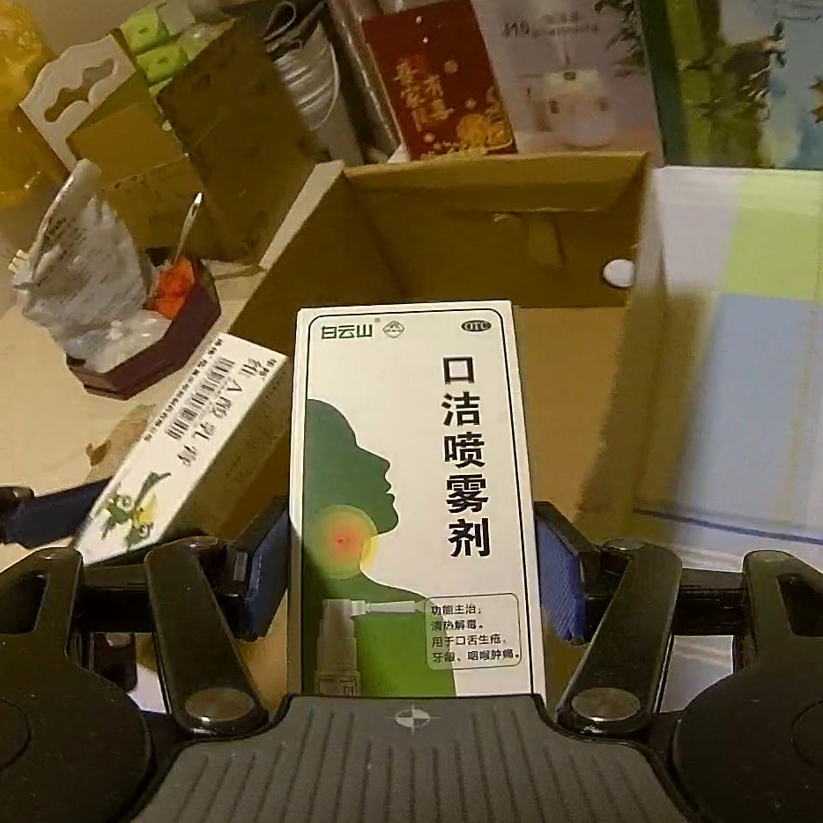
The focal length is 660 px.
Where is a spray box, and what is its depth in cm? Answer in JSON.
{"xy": [415, 592], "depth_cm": 12.2}
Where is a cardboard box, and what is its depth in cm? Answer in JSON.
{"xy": [557, 11], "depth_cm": 46.1}
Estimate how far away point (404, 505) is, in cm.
13.0
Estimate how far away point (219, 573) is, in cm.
9.9
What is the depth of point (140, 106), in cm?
103.7
